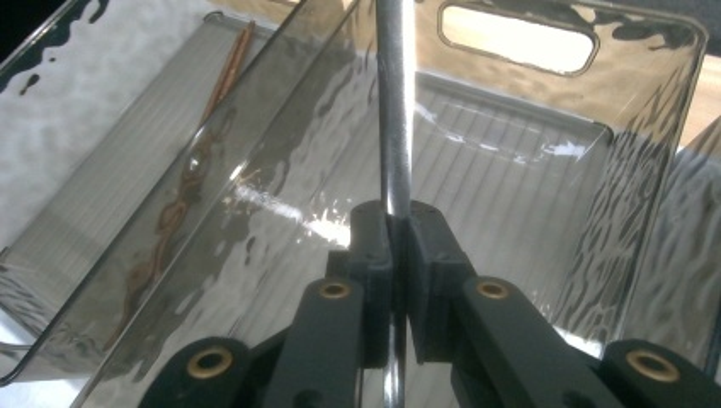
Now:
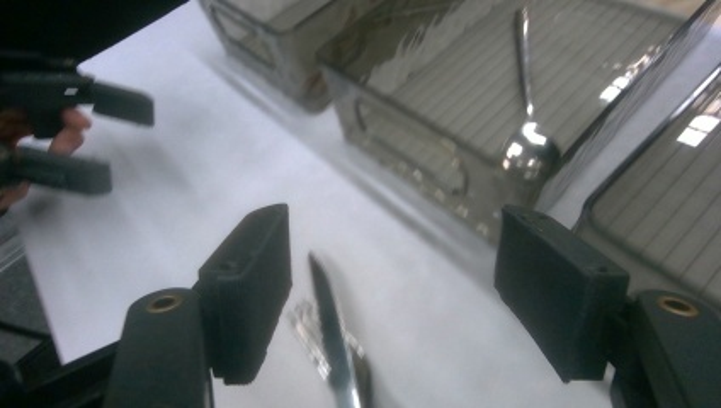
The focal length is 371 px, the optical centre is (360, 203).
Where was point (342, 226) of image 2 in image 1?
out of view
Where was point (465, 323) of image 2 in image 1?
out of view
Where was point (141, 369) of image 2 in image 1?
on the gripper
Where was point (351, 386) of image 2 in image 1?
out of view
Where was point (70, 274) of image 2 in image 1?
out of view
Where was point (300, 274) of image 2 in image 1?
out of view
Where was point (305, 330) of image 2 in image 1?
out of view
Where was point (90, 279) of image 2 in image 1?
out of view
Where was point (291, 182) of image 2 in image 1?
out of view
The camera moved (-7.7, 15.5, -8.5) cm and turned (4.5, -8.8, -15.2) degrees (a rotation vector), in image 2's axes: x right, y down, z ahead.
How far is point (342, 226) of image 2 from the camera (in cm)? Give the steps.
Same point in image 1: out of view, so can't triangulate
Estimated depth ~ 24.8 cm
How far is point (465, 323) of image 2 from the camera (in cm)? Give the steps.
Same point in image 1: out of view, so can't triangulate
Estimated depth ~ 20.4 cm
